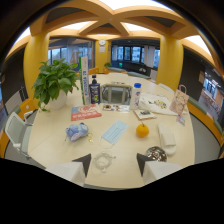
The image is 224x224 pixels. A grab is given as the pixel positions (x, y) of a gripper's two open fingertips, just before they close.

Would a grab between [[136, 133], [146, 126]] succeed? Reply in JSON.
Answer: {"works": true}

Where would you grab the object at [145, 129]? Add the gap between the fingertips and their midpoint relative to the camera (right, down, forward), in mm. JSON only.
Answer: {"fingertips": [[135, 130], [150, 130]], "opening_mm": 84, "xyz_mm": [164, 95, 438]}

